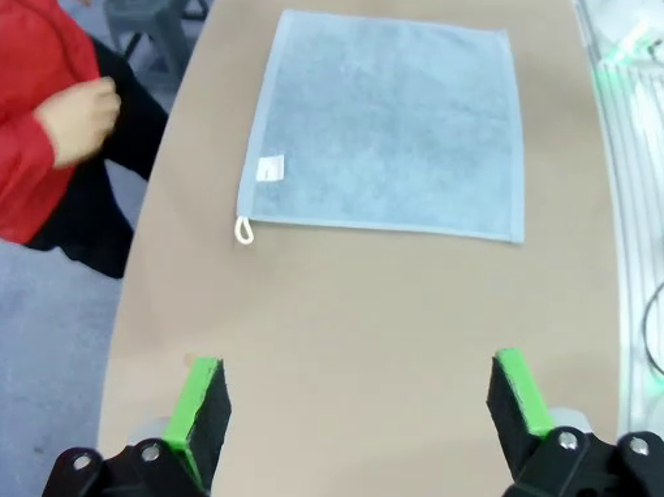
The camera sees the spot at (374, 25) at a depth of 0.643 m.
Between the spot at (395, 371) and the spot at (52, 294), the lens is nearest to the spot at (395, 371).
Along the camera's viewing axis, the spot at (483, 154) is 0.572 m out.
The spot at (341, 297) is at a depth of 0.516 m.
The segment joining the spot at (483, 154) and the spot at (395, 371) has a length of 0.293 m.
